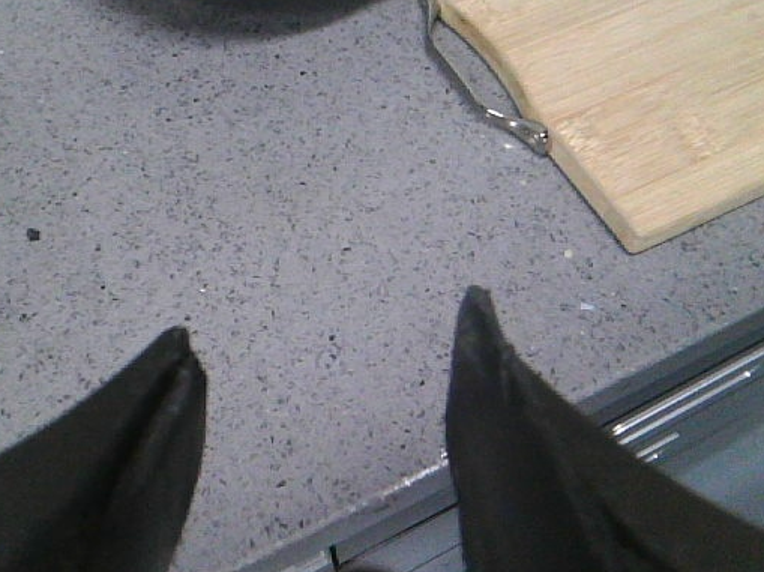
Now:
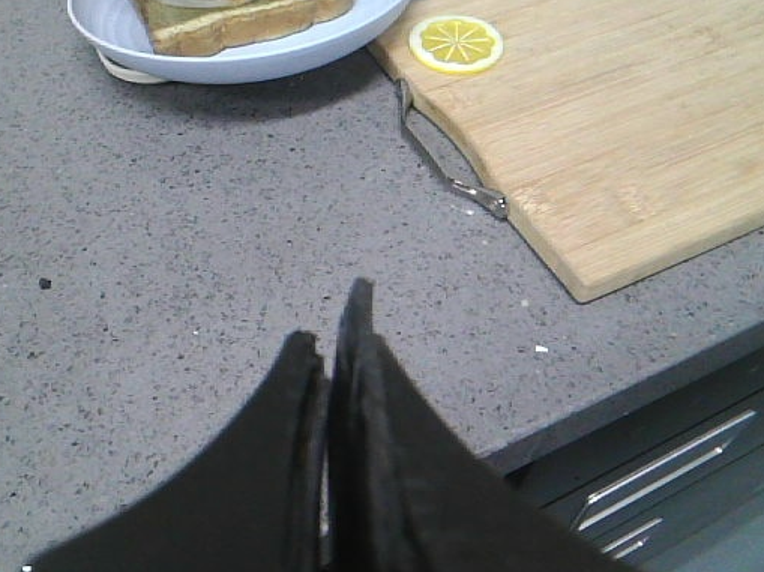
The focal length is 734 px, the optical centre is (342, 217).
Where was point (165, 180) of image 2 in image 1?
[161, 112]
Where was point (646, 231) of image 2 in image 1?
[709, 171]
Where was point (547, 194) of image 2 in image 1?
[596, 127]
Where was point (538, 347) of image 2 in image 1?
[583, 305]
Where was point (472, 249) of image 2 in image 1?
[508, 191]
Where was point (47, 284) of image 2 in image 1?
[35, 235]
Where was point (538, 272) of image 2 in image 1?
[583, 217]
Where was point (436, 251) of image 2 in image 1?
[467, 193]
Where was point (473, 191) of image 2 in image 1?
[510, 122]
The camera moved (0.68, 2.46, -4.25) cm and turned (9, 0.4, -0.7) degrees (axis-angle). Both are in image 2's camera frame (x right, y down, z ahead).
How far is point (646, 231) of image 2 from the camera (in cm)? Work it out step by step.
Same point in image 1: (709, 171)
Lens distortion: small
With the camera's turn undone = (709, 171) rotated by (-9, -0.4, 0.7) degrees = (704, 291)
Shift in y = 291 − 231 = 60 px
Pixels from centre = 291 − 217 = 74 px
Depth = (focal length × move down − pixels from centre × move ahead) / shift = (734 × 2.46 − 74 × (-4.25)) / 60 = (1805.64 − (-314.5)) / 60 = 2120.14 / 60 = 35.3 cm
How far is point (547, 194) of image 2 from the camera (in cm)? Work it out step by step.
Same point in image 1: (596, 127)
Lens distortion: small
With the camera's turn undone = (596, 127) rotated by (-9, -0.4, 0.7) degrees = (589, 246)
Shift in y = 246 − 194 = 52 px
Pixels from centre = 246 − 217 = 29 px
Depth = (focal length × move down − pixels from centre × move ahead) / shift = (734 × 2.46 − 29 × (-4.25)) / 52 = (1805.64 − (-123.25)) / 52 = 1928.89 / 52 = 37.1 cm
